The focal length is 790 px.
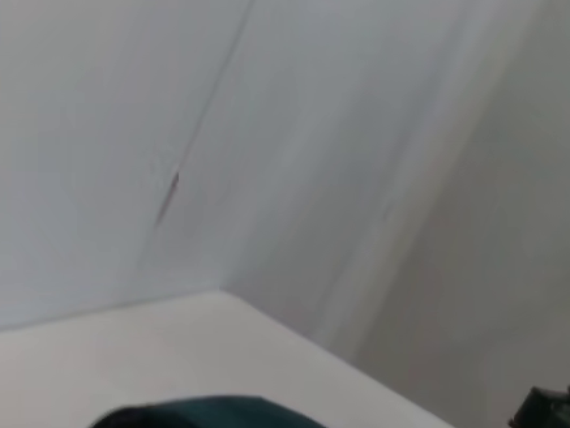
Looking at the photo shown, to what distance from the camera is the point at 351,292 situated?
1491 mm

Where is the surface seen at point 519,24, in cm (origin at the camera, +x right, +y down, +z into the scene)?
(44.1, -35.7, 154.9)

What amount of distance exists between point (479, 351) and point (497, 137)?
0.441 metres

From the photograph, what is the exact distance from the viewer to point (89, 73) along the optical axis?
555 millimetres

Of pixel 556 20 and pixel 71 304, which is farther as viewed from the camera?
pixel 556 20

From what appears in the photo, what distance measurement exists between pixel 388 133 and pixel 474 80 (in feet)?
1.161

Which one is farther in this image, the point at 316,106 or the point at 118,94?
the point at 316,106

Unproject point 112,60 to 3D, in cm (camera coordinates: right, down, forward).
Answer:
(-12.3, -10.9, 57.0)

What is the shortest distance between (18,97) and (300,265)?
0.696 metres

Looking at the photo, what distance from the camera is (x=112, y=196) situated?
656 mm

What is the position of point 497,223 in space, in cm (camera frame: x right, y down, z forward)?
(43.2, 2.1, 164.5)

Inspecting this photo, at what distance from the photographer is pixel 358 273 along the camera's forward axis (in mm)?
1454

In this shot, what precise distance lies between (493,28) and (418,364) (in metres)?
0.717

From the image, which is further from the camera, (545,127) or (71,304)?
(545,127)

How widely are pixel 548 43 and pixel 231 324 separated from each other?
1027 millimetres

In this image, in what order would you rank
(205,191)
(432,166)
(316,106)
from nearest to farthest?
1. (205,191)
2. (316,106)
3. (432,166)

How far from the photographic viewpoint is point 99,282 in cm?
70.7

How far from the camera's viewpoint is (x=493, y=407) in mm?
1639

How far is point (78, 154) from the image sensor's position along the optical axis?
588mm

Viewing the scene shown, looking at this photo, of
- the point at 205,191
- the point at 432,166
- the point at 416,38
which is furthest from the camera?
the point at 432,166

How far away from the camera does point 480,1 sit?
125.1 cm

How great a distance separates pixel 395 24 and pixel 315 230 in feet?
0.988

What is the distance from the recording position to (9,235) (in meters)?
0.568
